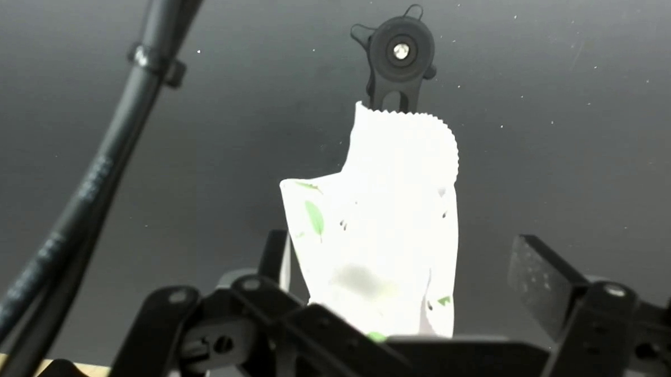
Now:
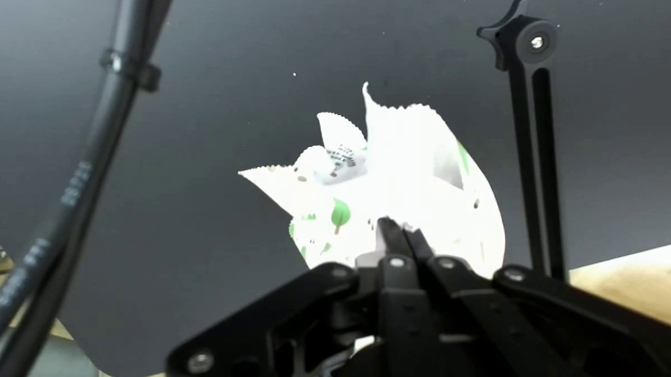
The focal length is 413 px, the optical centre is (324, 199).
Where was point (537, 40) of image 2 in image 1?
[401, 47]
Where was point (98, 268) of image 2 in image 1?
out of view
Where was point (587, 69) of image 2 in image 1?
[515, 185]
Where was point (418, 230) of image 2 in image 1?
moved
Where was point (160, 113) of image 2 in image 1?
[23, 25]
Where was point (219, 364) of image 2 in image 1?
on the gripper
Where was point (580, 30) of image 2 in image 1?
[520, 139]
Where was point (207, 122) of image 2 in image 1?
[75, 59]
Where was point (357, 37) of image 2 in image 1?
[281, 39]
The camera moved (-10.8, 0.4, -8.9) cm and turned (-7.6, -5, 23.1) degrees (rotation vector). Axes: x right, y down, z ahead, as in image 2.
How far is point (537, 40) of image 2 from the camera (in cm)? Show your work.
Same point in image 1: (401, 47)
Lens distortion: small
With the camera's turn undone = (401, 47) rotated by (7.6, 5, -23.1) degrees = (361, -48)
Parallax in x = 361 - 537 = -176 px
Pixels from centre = 361 - 324 = 37 px
Depth = (focal length * move right - pixels from centre * move ahead) / parallax = (413 * (-10.8) - 37 * (-8.9)) / (-176) = (-4460.4 - (-329.3)) / (-176) = -4131.1 / (-176) = 23.5 cm
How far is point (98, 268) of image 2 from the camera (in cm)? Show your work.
Same point in image 1: out of view, so can't triangulate
Estimated depth: about 57.6 cm
